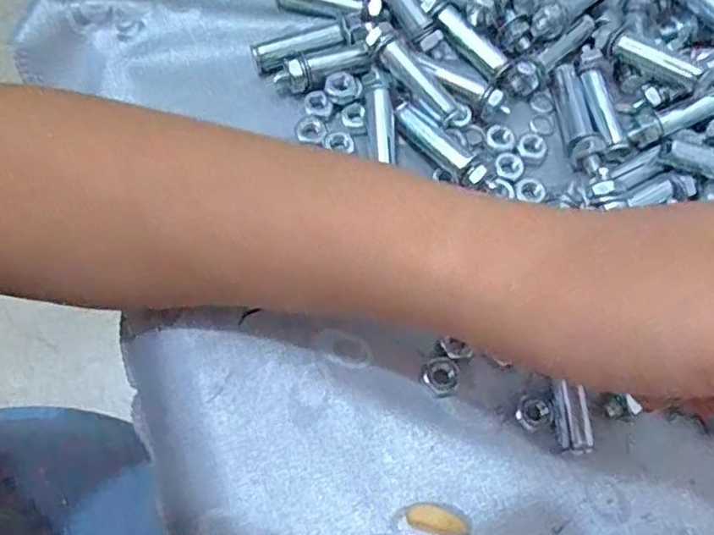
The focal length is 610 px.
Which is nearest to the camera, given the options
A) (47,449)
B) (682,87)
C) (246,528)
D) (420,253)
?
(420,253)

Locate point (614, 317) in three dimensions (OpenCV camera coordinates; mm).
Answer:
(52, 10, 124)

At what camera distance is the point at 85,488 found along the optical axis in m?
0.390

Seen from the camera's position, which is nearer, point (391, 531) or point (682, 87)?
point (391, 531)

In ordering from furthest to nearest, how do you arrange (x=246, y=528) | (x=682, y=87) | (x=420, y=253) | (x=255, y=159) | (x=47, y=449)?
1. (x=47, y=449)
2. (x=682, y=87)
3. (x=246, y=528)
4. (x=255, y=159)
5. (x=420, y=253)

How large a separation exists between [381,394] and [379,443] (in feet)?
0.059

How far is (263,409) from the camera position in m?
0.222

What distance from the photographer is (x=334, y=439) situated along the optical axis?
220 millimetres

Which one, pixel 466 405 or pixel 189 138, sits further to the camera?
pixel 466 405

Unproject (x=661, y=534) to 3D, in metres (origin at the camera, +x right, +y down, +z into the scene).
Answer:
(0.106, 0.093, 0.214)

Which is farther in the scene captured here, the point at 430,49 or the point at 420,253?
the point at 430,49

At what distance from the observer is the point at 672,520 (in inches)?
8.50

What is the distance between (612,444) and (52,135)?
0.725ft

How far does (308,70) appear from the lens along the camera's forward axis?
0.264m

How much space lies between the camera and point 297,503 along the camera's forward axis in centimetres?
21.0

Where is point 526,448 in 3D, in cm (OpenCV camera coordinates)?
(6.1, 6.5, 22.2)

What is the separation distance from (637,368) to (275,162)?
0.113 m

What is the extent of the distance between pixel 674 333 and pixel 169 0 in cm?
25.9

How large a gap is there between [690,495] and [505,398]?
73mm

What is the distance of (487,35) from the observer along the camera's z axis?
0.923 ft

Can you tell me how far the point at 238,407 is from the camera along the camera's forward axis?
8.72 inches

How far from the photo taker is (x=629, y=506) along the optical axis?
21.7cm

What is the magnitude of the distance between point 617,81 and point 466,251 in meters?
0.183
